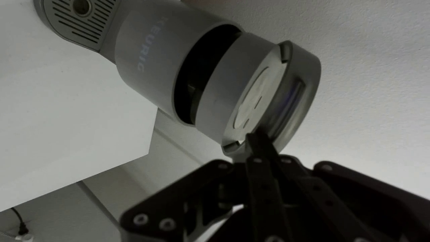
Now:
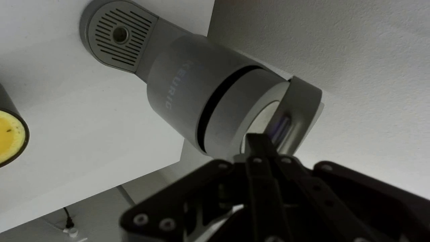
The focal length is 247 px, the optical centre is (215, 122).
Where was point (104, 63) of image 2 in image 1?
[63, 36]
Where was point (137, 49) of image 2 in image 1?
[101, 24]
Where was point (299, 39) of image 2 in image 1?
[268, 28]
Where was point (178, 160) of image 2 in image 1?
[146, 152]
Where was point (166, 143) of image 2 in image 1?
[134, 133]
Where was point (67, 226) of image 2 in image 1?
[20, 232]
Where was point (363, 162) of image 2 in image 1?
[329, 145]
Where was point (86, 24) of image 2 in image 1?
out of view
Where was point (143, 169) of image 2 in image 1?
[109, 162]
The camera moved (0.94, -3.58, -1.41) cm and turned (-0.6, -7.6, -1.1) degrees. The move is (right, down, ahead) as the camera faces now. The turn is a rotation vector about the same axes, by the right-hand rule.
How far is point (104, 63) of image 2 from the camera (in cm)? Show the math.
In image 1: (63, 36)
Lens distortion: small
With the camera's turn undone = (63, 36) rotated by (0.6, 7.6, 1.1) degrees = (106, 37)
Shift in y = 37 - 63 = -26 px
Pixels from centre = 37 - 122 = -85 px
Depth = (focal length * move down - pixels from centre * move ahead) / shift = (247 * (-3.58) - (-85) * (-1.41)) / (-26) = (-884.26 - 119.85) / (-26) = -1004.11 / (-26) = 38.6 cm
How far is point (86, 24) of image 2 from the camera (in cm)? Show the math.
In image 1: out of view, so can't triangulate
Depth ~ 35.3 cm
